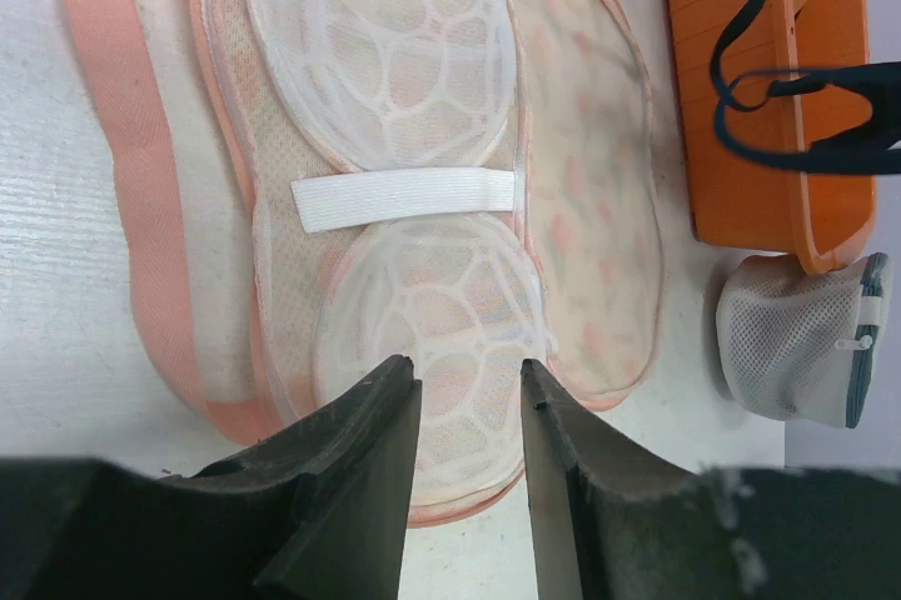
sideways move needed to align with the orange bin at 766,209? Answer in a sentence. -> Lining my fingers up with the orange bin at 766,209 takes a sideways move of 23.2 cm right.
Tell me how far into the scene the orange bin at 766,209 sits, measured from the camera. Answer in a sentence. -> Looking through the camera, the orange bin at 766,209 is about 43.9 cm away.
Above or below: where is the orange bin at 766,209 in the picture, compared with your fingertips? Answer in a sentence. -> The orange bin at 766,209 appears above the fingertips in the picture.
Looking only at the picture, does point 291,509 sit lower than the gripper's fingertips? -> Yes.
